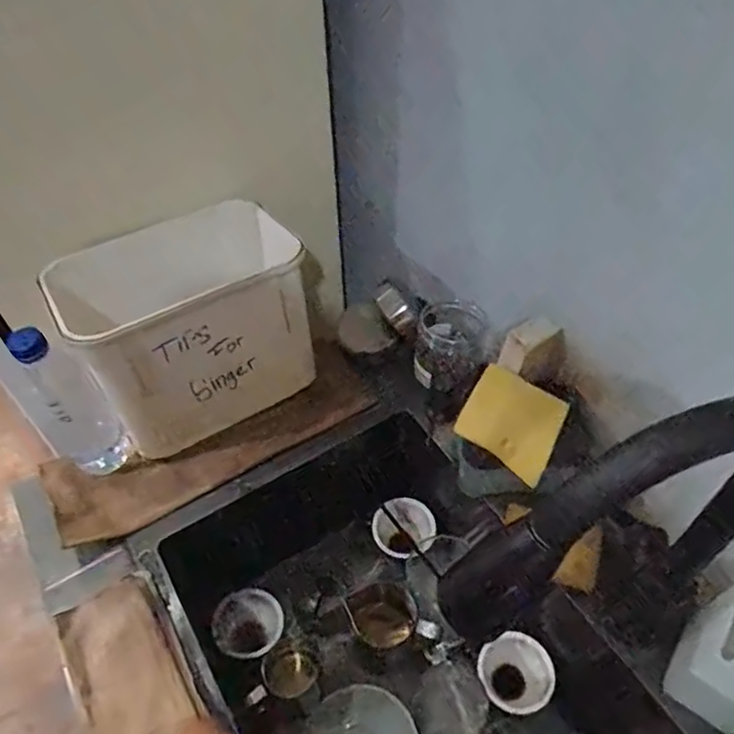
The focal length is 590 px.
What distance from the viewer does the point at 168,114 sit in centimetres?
40.7

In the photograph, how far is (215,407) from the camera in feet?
2.365

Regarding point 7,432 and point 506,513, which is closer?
point 506,513

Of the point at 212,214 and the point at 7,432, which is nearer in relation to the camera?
the point at 212,214

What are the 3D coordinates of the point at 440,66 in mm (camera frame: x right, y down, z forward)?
(89, -367, 717)

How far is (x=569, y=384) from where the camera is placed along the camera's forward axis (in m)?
0.660

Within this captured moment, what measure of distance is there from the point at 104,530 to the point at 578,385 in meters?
0.555

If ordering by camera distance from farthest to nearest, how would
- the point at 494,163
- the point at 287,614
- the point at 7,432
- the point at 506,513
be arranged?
the point at 7,432 → the point at 494,163 → the point at 287,614 → the point at 506,513

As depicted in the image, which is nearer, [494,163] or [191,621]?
[191,621]

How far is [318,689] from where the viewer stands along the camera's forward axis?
0.742 metres

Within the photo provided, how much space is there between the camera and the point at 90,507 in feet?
2.232

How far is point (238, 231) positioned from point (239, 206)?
42mm

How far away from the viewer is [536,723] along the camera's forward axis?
26.93 inches

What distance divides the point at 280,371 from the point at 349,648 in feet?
1.211

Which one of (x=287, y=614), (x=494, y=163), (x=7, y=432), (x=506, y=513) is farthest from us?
(x=7, y=432)

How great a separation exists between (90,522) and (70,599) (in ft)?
0.294

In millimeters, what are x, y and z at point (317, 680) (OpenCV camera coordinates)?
(-63, 398, 746)

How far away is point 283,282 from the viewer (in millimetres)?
653

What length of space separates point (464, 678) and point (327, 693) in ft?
0.565

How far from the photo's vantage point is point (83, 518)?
0.672 m

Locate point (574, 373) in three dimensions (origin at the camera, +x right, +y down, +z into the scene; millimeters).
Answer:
(232, 8, 655)

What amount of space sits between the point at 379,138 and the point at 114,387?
46.7 centimetres

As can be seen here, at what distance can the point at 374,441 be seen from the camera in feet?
2.505
